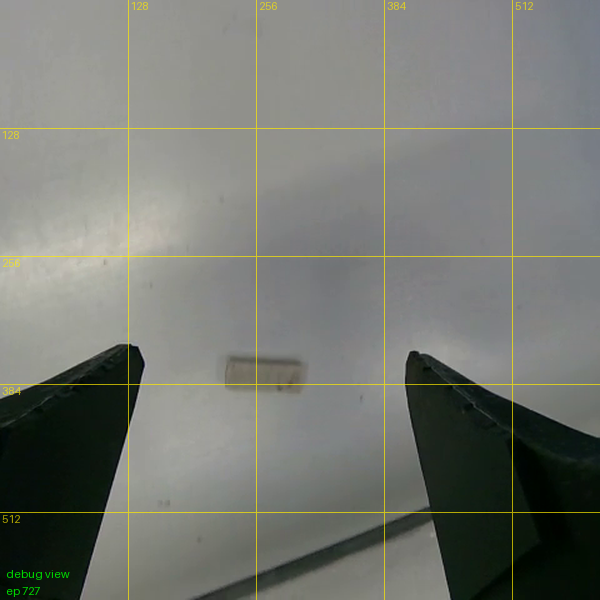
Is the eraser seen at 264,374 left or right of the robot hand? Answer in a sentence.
To bring the tool in line with the eraser seen at 264,374, nudge it left.
